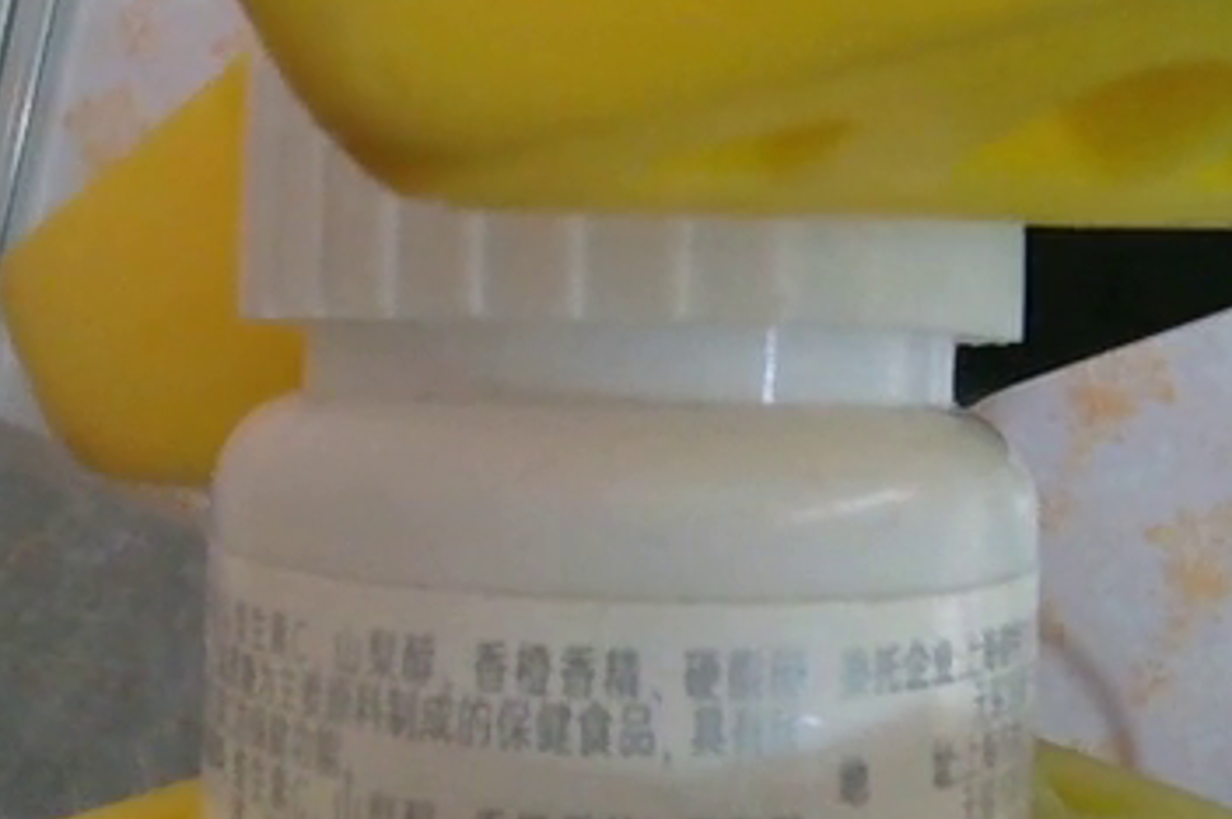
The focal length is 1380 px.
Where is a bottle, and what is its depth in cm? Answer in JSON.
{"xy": [621, 740], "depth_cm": 5.6}
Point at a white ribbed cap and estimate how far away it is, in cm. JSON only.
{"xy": [341, 250], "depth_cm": 6.2}
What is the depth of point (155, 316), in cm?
9.0
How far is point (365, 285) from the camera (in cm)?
6.1
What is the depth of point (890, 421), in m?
0.063
